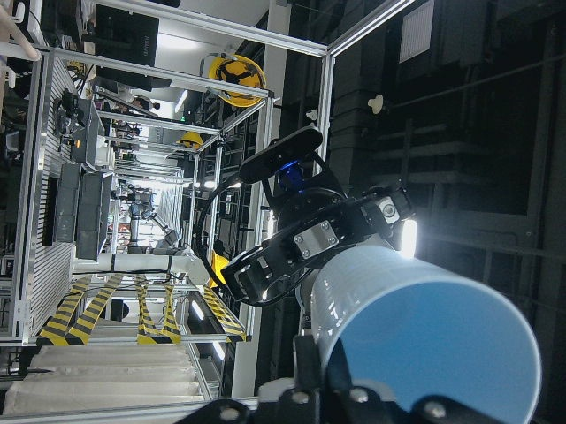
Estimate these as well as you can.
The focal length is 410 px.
Question: What distance separates the surface at (x=330, y=399) from the surface at (x=315, y=205)?
[A] 23.3 cm [B] 11.9 cm
Answer: [A]

Question: What distance separates the surface at (x=74, y=192) from the surface at (x=35, y=252)?
[A] 146.3 cm [B] 30.4 cm [C] 66.6 cm [D] 321.1 cm
Answer: [B]

Question: What distance separates the surface at (x=61, y=96) from the surface at (x=435, y=303)?
[A] 127.1 cm [B] 199.3 cm
Answer: [B]

Question: Along the viewing direction, how far away is the surface at (x=315, y=205)?
[A] 73.5 cm [B] 34.7 cm
Answer: [B]

Question: Please report the distance between the lens and the surface at (x=303, y=386).
[A] 2.9 cm [B] 5.9 cm [C] 11.9 cm
Answer: [C]

Question: Quick one: depth of the surface at (x=330, y=399)?
[A] 18.4 cm [B] 12.3 cm
Answer: [B]

Question: closer one? the surface at (x=35, y=252) / the surface at (x=435, y=303)
[A] the surface at (x=35, y=252) [B] the surface at (x=435, y=303)
Answer: [B]

Question: Estimate the distance from the camera to the surface at (x=61, y=96).
[A] 44.9 cm [B] 89.7 cm [C] 22.4 cm [D] 179.4 cm
Answer: [D]

